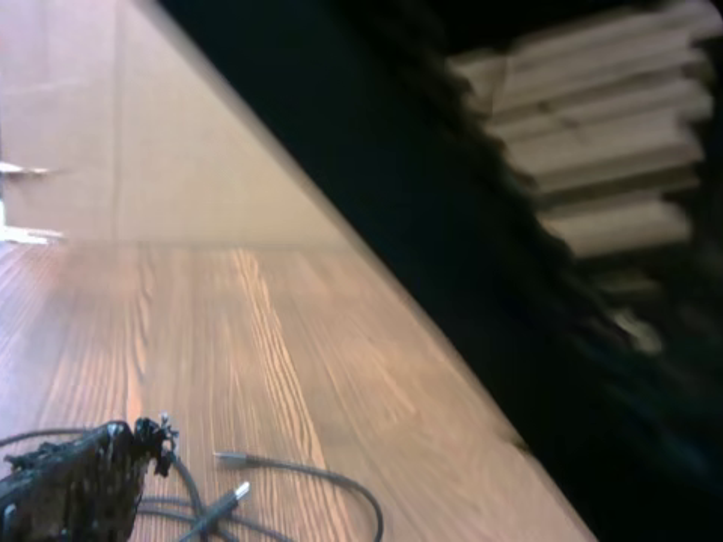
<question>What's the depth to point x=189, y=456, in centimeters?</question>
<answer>44.5 centimeters or so.</answer>
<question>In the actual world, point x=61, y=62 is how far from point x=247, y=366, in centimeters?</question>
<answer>The distance is about 53.7 centimeters.</answer>
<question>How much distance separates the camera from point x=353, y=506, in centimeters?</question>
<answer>About 42.2 centimeters.</answer>
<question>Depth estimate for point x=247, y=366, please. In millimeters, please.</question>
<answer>583 millimeters from the camera.</answer>
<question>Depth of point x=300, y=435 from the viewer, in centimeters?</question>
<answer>Somewhere near 49.0 centimeters.</answer>
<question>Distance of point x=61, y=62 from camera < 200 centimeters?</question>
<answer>Yes.</answer>
